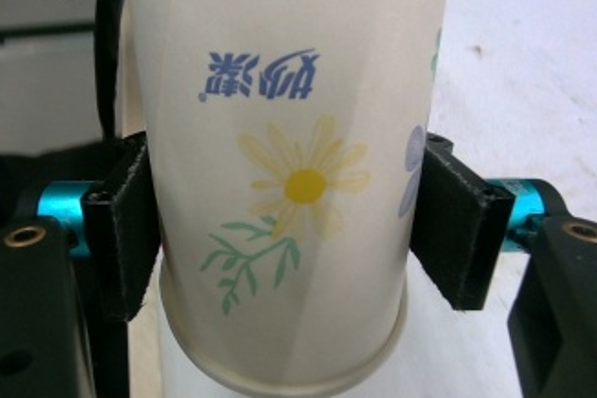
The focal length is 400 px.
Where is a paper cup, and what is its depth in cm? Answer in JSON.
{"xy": [287, 46], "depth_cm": 6.5}
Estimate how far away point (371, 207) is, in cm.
8.0
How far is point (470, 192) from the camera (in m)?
0.079
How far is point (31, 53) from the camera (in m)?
1.361
